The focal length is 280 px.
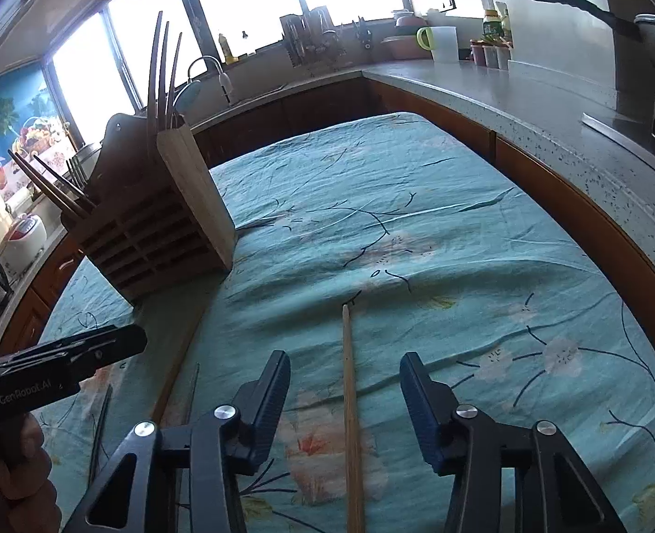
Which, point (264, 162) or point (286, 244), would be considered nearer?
point (286, 244)

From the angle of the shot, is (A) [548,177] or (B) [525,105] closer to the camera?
(A) [548,177]

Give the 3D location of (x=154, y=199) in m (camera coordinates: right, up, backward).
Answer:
(-0.138, 0.055, -0.192)

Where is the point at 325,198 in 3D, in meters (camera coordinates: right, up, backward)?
(-0.003, 0.070, -0.289)

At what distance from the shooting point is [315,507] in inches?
3.77

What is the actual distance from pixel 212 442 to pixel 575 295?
20.2 cm

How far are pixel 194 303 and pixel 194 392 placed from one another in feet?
0.29

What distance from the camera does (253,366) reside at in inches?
6.53

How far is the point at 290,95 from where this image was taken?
1.01 meters

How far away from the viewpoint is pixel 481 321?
141mm

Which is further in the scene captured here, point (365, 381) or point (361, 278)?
point (361, 278)

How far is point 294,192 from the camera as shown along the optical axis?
0.32 metres

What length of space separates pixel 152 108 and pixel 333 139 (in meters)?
0.32

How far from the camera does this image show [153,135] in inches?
6.67

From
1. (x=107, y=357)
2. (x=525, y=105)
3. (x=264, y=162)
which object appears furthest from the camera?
(x=264, y=162)

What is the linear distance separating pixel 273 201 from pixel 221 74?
56.68 inches

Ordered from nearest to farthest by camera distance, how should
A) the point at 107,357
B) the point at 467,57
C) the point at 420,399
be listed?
the point at 420,399 → the point at 107,357 → the point at 467,57

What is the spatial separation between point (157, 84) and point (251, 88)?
1541 mm

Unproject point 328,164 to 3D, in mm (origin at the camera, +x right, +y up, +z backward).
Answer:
(1, 134, -356)

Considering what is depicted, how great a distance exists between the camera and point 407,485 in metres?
0.09

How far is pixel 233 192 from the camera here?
0.39 m

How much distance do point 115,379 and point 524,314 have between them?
0.32 metres

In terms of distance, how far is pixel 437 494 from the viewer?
8.5 centimetres
